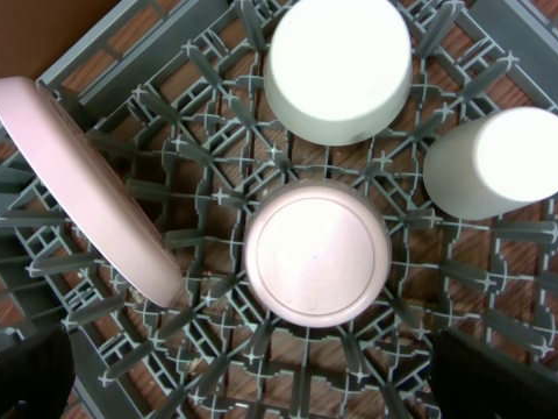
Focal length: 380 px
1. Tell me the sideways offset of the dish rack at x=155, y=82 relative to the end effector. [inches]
3.9 to the left
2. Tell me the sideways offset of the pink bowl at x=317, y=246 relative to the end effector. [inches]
1.8 to the right
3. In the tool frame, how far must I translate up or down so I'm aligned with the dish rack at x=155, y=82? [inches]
1.2 up
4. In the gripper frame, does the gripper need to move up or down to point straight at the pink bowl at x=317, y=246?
down
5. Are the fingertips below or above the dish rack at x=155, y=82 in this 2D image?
below
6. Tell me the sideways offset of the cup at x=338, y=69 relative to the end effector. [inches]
2.4 to the right
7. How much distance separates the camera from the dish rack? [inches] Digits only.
14.9
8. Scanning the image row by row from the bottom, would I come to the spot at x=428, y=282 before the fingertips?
no
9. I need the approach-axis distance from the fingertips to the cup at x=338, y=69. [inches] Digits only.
8.3
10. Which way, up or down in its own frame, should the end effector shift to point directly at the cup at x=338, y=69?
up
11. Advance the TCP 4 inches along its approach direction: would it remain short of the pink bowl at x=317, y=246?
yes
